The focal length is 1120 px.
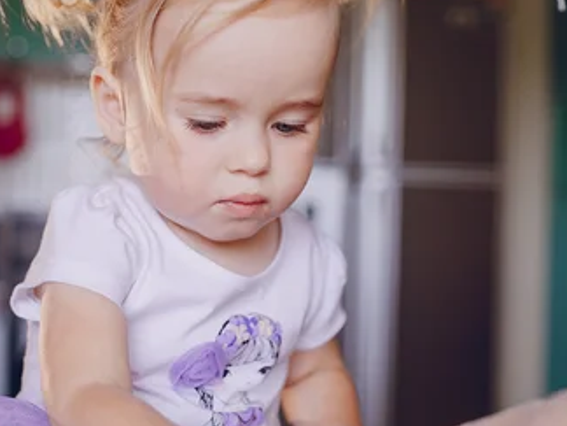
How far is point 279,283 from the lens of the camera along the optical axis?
1.01 metres

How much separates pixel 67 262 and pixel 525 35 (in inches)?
130

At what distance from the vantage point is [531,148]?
12.8 ft

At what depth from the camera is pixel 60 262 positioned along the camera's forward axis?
838mm

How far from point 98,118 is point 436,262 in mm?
2741

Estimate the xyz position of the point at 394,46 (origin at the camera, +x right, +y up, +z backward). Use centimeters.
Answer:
(34, 51, -347)

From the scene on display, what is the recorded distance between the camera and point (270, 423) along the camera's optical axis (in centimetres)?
96

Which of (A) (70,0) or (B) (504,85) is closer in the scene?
(A) (70,0)

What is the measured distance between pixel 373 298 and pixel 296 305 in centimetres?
252

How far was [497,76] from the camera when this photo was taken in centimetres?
363

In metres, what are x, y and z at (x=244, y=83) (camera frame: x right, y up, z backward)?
(-0.03, 0.09, -0.80)

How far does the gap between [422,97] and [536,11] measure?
2.27 ft

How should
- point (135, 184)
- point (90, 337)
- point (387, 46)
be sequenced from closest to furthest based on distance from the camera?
point (90, 337) < point (135, 184) < point (387, 46)

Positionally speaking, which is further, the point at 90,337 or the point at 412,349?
the point at 412,349

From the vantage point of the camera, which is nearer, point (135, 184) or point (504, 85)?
point (135, 184)

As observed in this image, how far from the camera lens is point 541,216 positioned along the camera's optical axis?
12.8 ft

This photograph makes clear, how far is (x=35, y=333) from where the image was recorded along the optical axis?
0.95 meters

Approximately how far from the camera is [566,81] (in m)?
3.85

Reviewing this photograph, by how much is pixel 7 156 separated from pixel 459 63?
1495 mm

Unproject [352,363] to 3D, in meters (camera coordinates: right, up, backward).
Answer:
(0.22, -0.47, -3.52)

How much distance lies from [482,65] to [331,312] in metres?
2.66

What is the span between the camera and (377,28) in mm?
3460

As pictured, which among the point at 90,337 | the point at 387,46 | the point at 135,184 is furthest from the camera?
the point at 387,46
